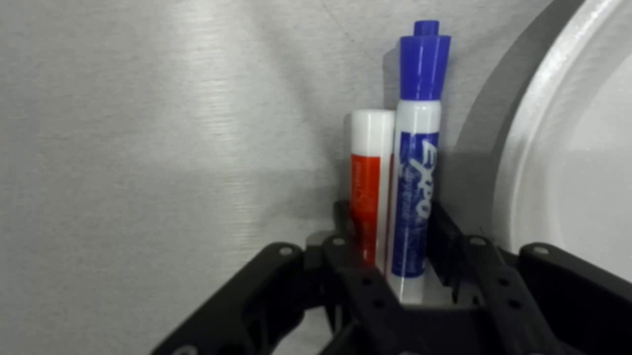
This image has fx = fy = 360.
- Based on this photo, what's the distance between the red marker at <365, 197> and the blue marker at <414, 182>? No need to be exact.
- Around 2 cm, point to point.
- Based on this photo, what's the distance between the spot at <122, 225> and the spot at <147, 272>? No need to be exact.
- Around 3 cm, point to point.
- Based on this photo, what's the distance between the spot at <364, 65> and the spot at <420, 295>? No need to be exact.
- Around 10 cm, point to point.
- Based on this photo, what's the distance between the spot at <102, 133> and the spot at <276, 88>? No need to be exact.
- Around 9 cm, point to point.
- Quick one: the spot at <74, 146> or the blue marker at <414, 182>, which is farther out from the camera?
- The spot at <74, 146>, it's more distant.
- what is distance of the red marker at <365, 197> to the camera
No need to be exact.
- 15 cm from the camera.
